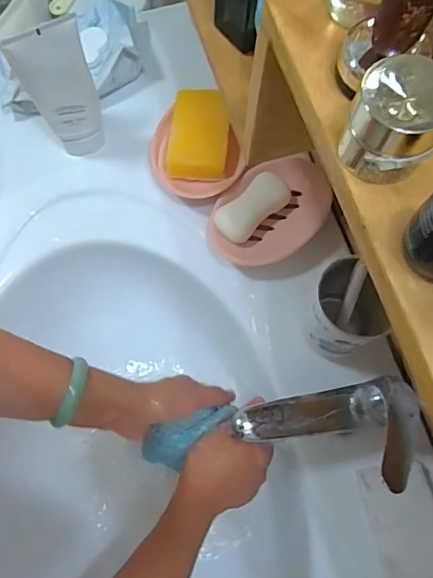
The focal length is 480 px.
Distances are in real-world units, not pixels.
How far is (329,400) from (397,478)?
0.106m

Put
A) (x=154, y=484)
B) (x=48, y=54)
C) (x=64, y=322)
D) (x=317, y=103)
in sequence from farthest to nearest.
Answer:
(x=64, y=322), (x=154, y=484), (x=48, y=54), (x=317, y=103)

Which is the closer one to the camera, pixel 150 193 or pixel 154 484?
pixel 154 484

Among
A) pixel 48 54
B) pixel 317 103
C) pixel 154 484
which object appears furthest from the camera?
pixel 154 484

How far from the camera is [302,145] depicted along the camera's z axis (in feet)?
1.312

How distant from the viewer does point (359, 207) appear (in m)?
0.229

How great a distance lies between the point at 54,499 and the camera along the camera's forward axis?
514 millimetres

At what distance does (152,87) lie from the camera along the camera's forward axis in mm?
635

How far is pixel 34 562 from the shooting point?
1.574ft

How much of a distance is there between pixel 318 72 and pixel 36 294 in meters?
0.446

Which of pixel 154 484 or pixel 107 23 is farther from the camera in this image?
pixel 107 23

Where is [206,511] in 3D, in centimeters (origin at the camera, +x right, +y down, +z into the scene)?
(-0.9, 20.1, 42.6)

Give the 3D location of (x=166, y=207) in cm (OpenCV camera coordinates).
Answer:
(-6.3, -10.1, 58.6)

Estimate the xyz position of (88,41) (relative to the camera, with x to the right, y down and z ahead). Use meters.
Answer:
(-0.173, -0.333, 0.635)

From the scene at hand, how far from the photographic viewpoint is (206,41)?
0.437 meters

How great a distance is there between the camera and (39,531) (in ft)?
1.623

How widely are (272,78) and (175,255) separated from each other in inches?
11.49

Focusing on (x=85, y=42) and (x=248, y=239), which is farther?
(x=85, y=42)

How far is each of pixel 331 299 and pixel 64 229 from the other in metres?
0.331

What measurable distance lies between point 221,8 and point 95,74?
0.272 meters

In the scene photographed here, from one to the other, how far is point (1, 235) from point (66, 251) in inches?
3.28

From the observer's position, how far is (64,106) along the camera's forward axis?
1.752 ft

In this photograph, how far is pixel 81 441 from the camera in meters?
0.544
